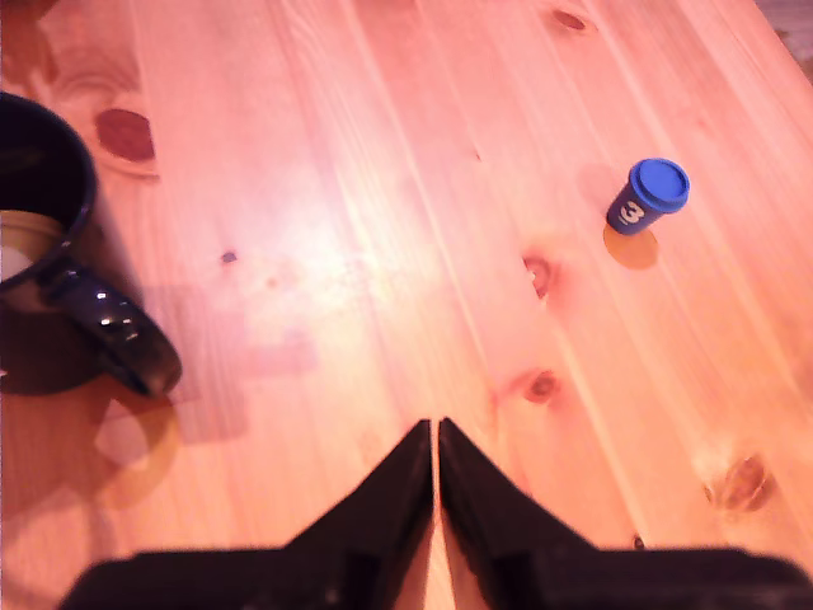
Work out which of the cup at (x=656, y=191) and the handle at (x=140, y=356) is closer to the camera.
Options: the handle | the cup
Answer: the handle
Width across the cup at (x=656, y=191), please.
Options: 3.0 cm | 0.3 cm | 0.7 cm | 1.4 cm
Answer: 3.0 cm
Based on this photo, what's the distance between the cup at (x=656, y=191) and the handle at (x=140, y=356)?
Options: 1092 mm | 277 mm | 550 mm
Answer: 277 mm
